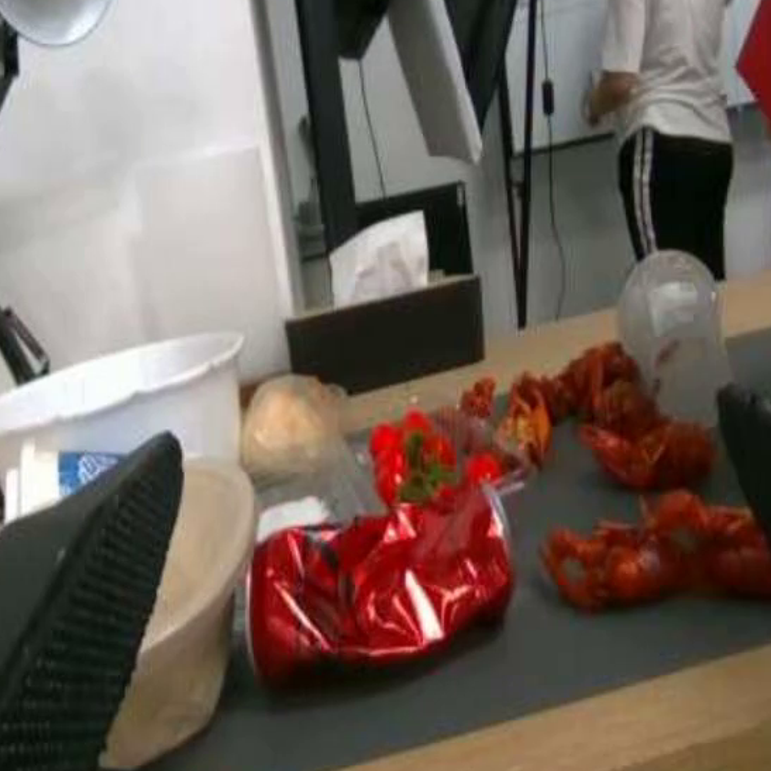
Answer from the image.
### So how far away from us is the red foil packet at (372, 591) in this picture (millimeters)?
335 millimeters

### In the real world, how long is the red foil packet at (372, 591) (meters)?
0.125 meters

